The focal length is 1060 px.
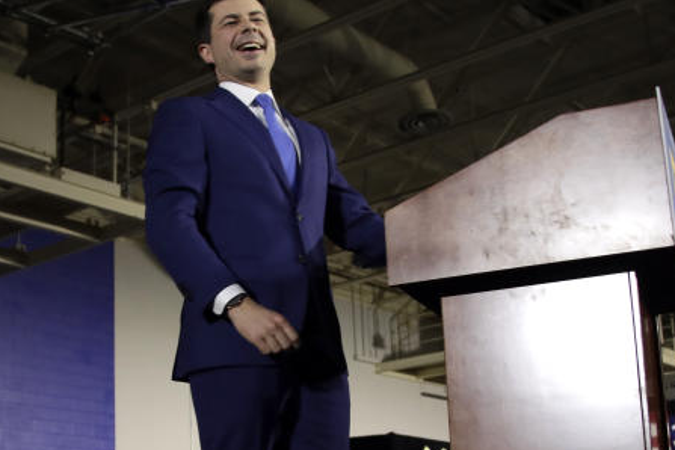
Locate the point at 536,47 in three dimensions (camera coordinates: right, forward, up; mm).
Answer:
(1929, 10665, 1709)

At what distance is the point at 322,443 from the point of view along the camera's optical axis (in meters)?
1.75

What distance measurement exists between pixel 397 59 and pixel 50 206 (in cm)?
340

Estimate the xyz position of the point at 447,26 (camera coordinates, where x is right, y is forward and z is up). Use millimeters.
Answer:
(1010, 10118, 1824)

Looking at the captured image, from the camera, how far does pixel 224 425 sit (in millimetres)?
1666

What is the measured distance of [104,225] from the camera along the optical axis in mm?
9505

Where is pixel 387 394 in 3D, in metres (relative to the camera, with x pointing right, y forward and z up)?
(0.77, 16.29, -2.63)

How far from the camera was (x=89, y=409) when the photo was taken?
1118cm

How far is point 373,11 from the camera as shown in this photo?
8261 millimetres

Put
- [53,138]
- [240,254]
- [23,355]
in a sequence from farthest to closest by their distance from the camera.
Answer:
[23,355] > [53,138] > [240,254]

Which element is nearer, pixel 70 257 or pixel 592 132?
pixel 592 132

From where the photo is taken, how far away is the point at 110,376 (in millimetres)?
11583

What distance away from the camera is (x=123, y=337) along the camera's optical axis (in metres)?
11.9

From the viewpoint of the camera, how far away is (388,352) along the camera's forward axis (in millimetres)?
16633

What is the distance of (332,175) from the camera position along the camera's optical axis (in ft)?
6.62

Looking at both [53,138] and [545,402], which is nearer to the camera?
[545,402]

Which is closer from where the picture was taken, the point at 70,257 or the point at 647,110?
the point at 647,110

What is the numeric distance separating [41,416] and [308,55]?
452 centimetres

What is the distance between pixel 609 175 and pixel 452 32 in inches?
355

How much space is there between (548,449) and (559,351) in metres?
0.14

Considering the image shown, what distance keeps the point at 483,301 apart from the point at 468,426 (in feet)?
0.60

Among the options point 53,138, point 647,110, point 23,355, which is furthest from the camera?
point 23,355

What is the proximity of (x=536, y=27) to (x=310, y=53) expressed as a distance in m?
2.16
